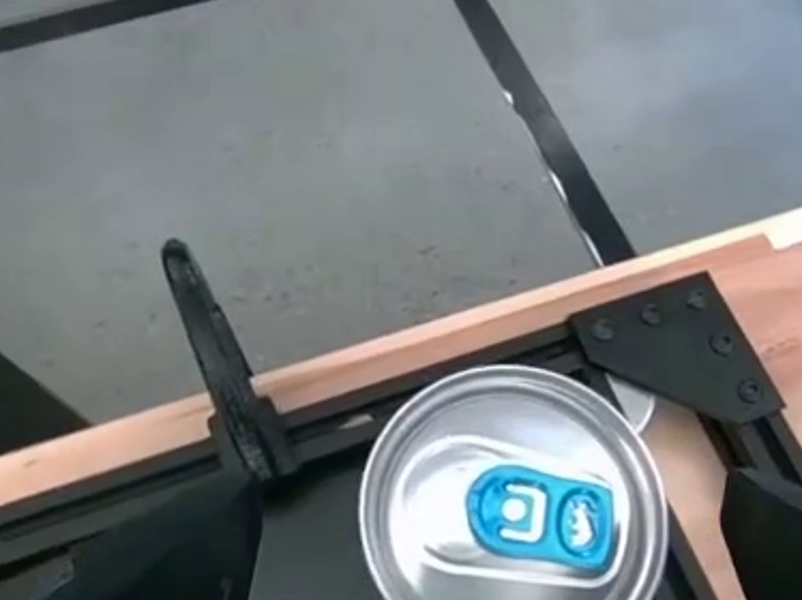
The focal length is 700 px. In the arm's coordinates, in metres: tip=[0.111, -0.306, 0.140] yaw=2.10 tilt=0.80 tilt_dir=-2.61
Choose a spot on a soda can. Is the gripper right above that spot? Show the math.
Soda can: pixel (517, 519)
Where the gripper would land: (487, 513)
Offset right in the picture ≈ 0.005 m
Offset up in the picture ≈ -0.001 m
Picture right, in the arm's axes = (cos(yaw), sin(yaw)) = (cos(2.10), sin(2.10)) = (-0.505, 0.863)
Picture up, in the arm's axes = (-sin(yaw), cos(yaw)) = (-0.863, -0.505)
Move = offset right × picture right + offset up × picture up = 0.005 × (-0.505, 0.863) + (-0.001) × (-0.863, -0.505) = (-0.002, 0.005) m
Target = tip + move = (0.111, -0.306) + (-0.002, 0.005) = (0.109, -0.301) m
Length of the move = √((-0.002)² + 0.005²) = 0.005 m
Lined up (within 0.02 m)? 0.005 < 0.02, so yes
